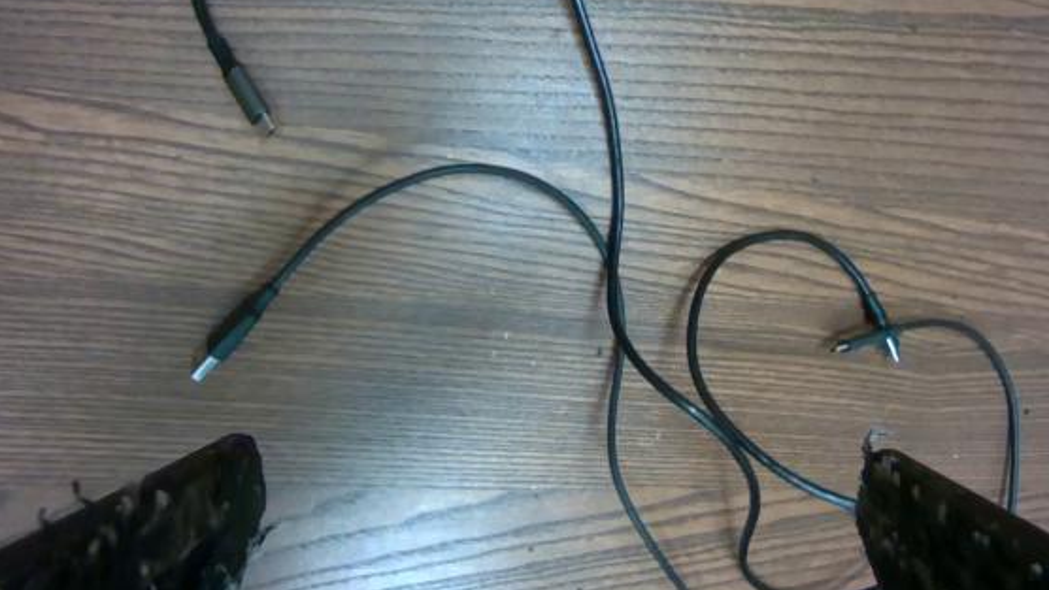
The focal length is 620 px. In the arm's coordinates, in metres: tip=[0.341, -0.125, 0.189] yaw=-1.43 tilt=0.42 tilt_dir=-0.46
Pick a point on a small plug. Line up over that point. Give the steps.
Small plug: pixel (234, 328)
Going straight down, the gripper lands at: (463, 283)
Error right in the image ~ -0.095 m
Error up in the image ~ -0.016 m
Image right, in the arm's axes = (cos(yaw), sin(yaw)) = (cos(-1.43), sin(-1.43)) = (0.140, -0.990)
Image up, in the arm's axes = (-sin(yaw), cos(yaw)) = (0.990, 0.140)
Move = error right * image right + error up * image up = -0.095 * (0.140, -0.990) + (-0.016) * (0.990, 0.140) = (-0.029, 0.092) m
Goal = tip + move = (0.341, -0.125) + (-0.029, 0.092) = (0.312, -0.033) m
Distance to move = sqrt((-0.029)**2 + 0.092**2) = 0.096 m
Lined up before the move (within 0.02 m)? 0.096 >= 0.02, so no
